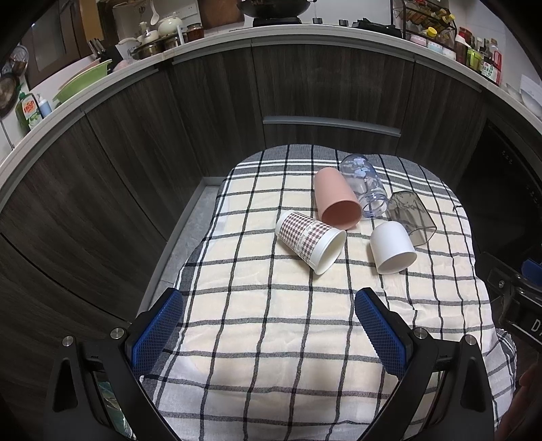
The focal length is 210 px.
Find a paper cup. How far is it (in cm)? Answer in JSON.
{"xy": [317, 242], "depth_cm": 27.4}
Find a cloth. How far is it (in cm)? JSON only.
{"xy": [270, 354], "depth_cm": 24.6}
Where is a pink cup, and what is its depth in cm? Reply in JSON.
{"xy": [339, 209], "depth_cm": 36.3}
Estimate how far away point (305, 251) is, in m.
0.286
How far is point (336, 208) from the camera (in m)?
0.366
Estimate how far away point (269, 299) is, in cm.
29.6
